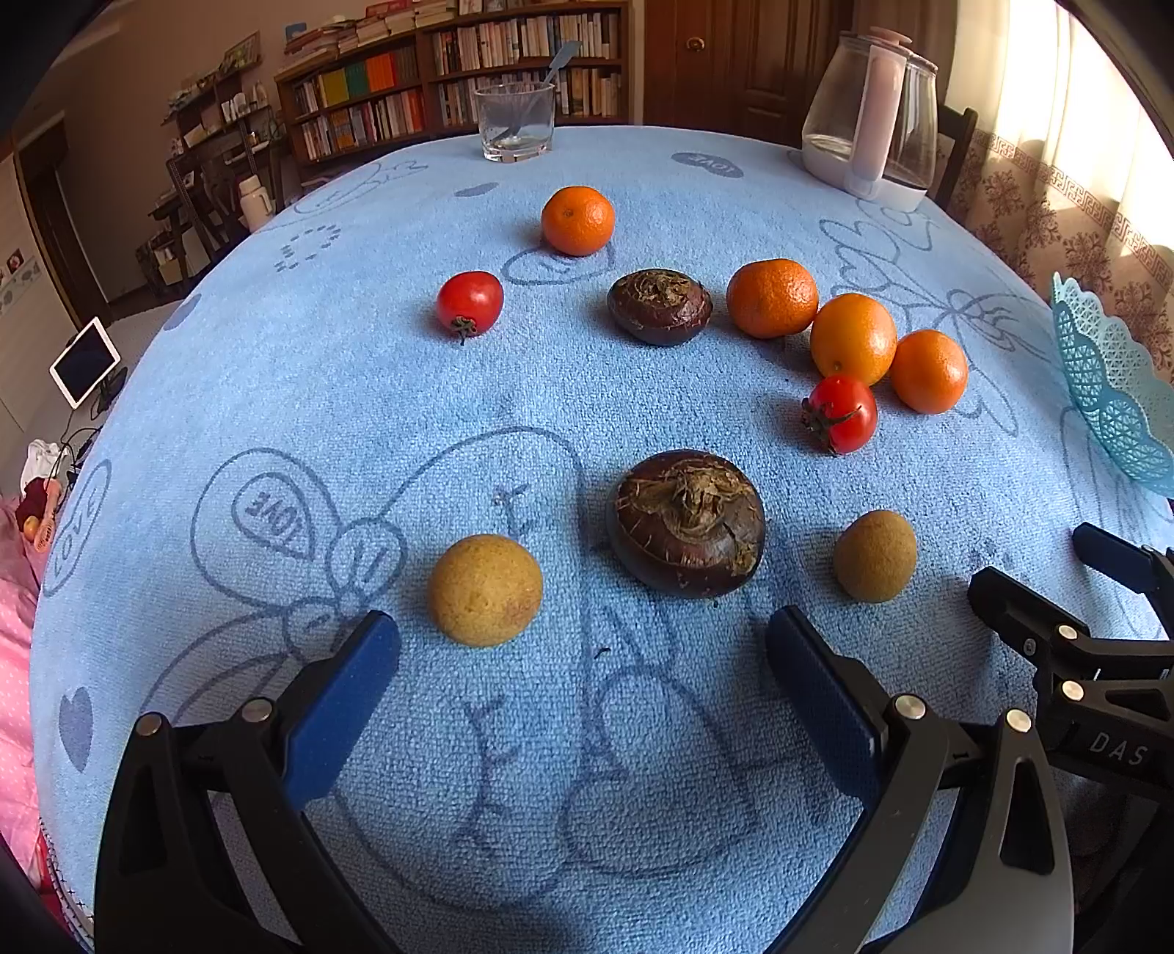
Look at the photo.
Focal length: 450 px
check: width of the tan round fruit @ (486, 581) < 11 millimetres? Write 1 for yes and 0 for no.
0

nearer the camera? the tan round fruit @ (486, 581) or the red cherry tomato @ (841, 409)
The tan round fruit

